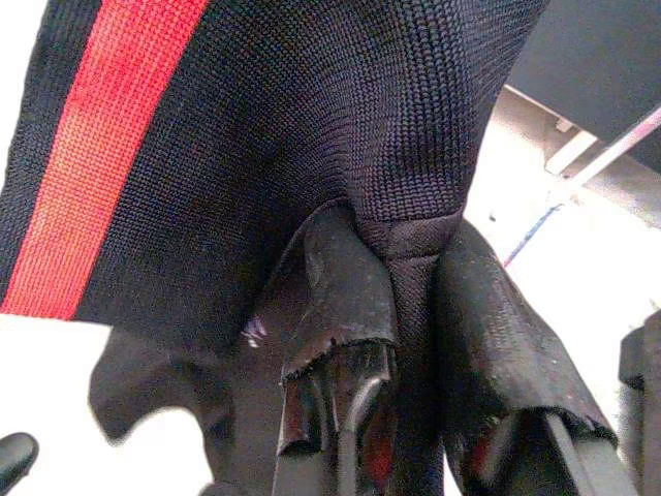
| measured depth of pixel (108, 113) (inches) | 3.0 |
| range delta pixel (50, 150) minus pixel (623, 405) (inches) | -32.3 |
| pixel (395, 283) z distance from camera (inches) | 2.8 |
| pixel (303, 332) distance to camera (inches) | 2.5 |
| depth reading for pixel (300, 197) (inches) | 3.9 |
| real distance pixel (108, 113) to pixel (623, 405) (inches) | 44.3 |
